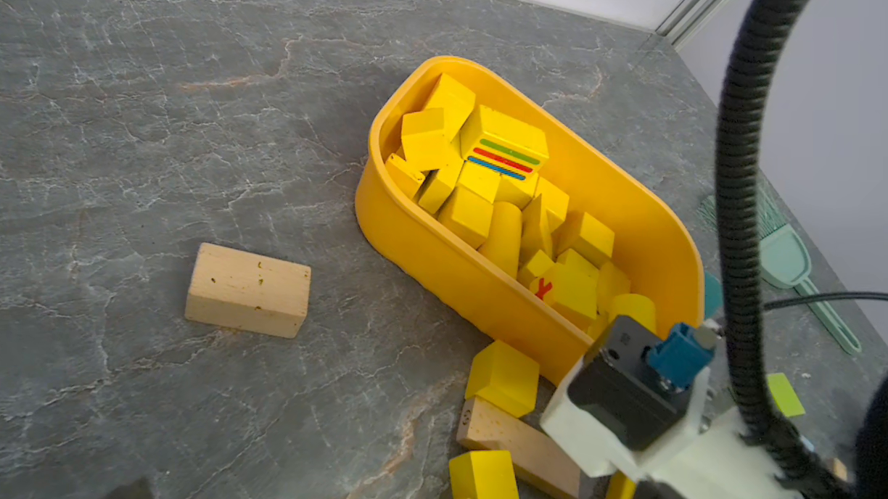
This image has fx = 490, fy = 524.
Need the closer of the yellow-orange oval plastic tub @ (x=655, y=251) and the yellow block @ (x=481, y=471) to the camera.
The yellow block is closer to the camera.
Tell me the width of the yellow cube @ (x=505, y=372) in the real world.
About 1.5 inches across.
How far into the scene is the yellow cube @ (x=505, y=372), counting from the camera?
Somewhere near 11.3 inches.
